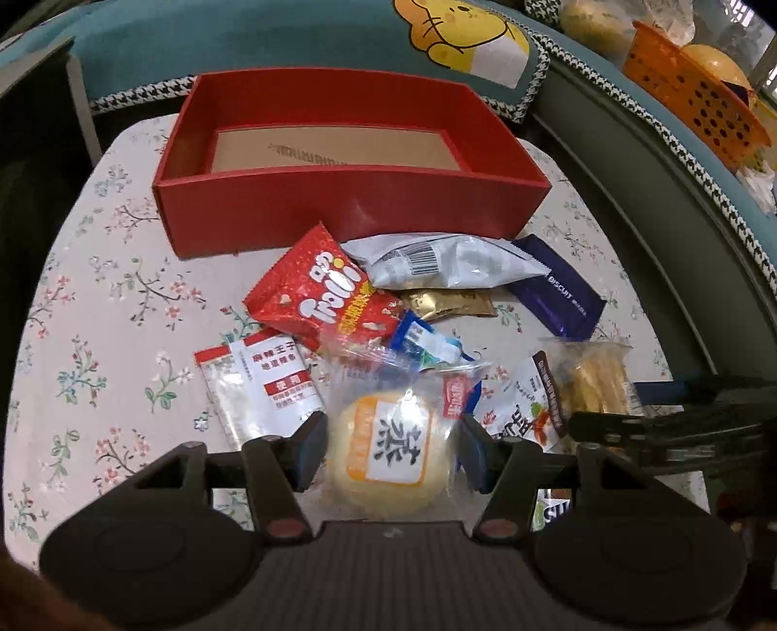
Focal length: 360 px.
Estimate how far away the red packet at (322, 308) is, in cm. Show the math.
True size ≈ 6.0 cm
Endpoints: (295, 337), (361, 269)
Apparent size = sqrt((361 - 295)^2 + (337 - 269)^2) = 95 px
Depth = focal length * true size / apparent size = 360 * 6.0 / 95 = 22.7 cm
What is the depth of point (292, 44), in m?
0.336
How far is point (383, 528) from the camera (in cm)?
6.0
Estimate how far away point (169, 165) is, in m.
0.182
